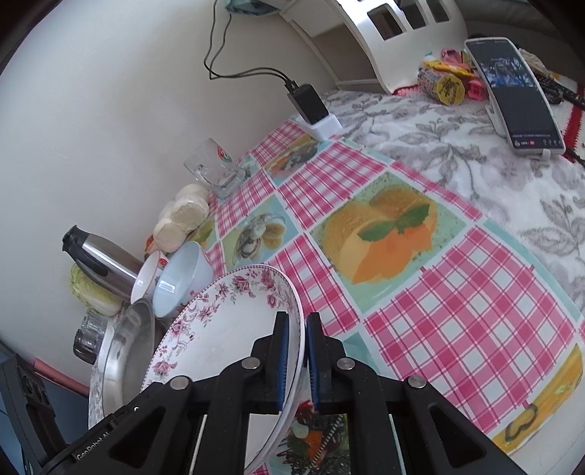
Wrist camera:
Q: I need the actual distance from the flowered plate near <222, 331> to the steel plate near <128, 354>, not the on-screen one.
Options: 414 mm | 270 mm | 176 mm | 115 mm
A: 270 mm
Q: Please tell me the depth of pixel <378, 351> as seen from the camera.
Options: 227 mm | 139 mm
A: 139 mm
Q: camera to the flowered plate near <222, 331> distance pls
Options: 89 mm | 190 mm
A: 190 mm
